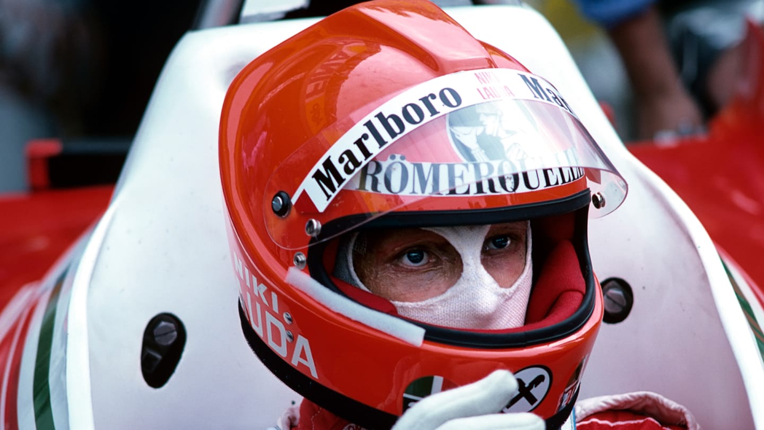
The surface at [665, 327] nearer to the lens than the white visor strip at [355, 308]?
Nope.

what depth is the helmet visor at [441, 157] at
[inches] Leave out the unit.
38

The surface at [458, 173] is less than 30 inches from camera, true?
Nope.

Give me the depth of the white balaclava at [466, 291]. [inches] Leave out the unit.
39

